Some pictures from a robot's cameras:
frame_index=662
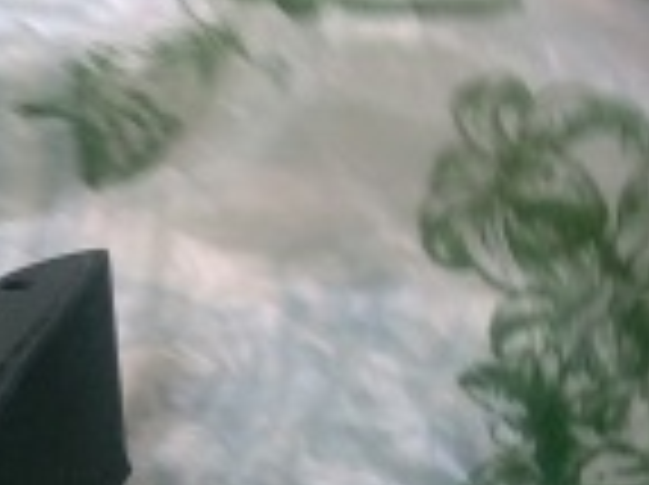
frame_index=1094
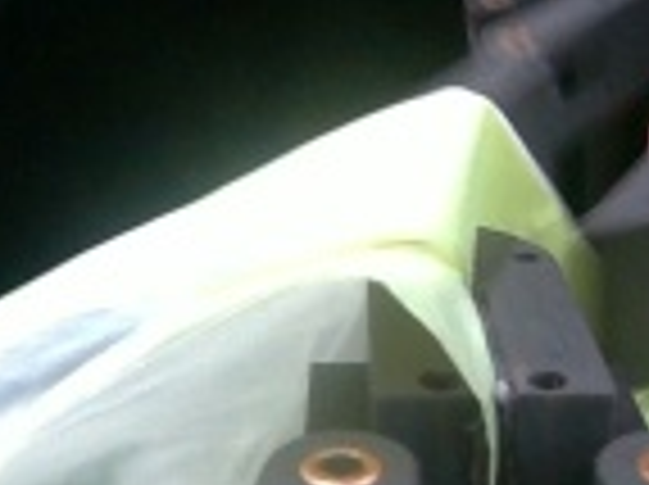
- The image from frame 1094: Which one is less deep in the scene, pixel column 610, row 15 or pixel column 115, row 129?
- Pixel column 610, row 15
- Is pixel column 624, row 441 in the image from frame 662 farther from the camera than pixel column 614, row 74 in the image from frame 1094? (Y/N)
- N
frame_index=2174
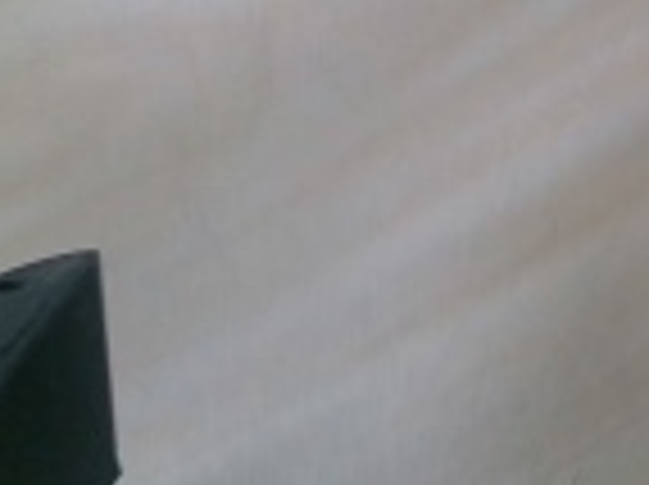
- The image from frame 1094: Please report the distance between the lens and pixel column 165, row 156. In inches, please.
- 58.0in
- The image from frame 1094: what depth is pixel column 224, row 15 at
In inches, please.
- 53.6in
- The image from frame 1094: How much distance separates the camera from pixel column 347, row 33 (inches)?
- 51.2in
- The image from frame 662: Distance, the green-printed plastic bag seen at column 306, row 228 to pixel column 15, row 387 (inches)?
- 2.2in
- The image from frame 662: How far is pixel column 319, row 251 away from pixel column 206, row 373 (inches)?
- 0.8in
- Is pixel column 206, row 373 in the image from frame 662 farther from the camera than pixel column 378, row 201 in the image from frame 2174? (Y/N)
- N
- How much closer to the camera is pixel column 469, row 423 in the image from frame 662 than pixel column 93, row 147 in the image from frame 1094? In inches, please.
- 55.2in
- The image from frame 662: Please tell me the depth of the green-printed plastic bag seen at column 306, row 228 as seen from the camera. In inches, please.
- 4.9in
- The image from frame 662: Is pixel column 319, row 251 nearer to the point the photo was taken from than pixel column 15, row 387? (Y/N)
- N
